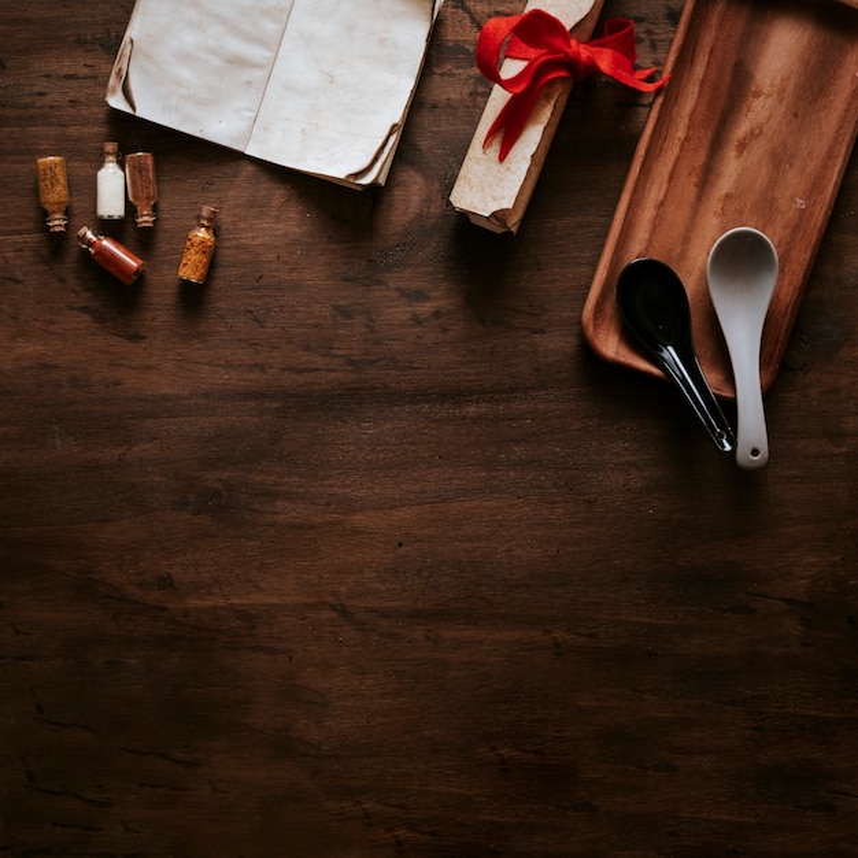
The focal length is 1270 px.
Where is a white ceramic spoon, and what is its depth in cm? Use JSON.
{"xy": [744, 325], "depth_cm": 69.4}
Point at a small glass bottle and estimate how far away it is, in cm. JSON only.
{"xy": [110, 185], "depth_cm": 71.8}
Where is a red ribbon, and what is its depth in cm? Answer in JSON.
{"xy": [551, 62], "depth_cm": 68.5}
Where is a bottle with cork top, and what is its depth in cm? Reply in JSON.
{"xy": [199, 248], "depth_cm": 71.6}
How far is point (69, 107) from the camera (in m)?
0.727
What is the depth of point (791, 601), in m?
0.727
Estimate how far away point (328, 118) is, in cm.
71.7
